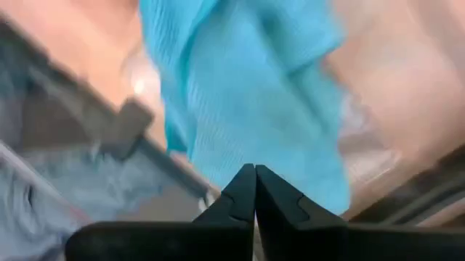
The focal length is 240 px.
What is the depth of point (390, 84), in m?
0.169
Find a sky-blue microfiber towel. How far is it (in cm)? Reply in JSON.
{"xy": [252, 96], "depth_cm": 16.1}
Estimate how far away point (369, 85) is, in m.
0.171
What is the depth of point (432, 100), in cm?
17.0
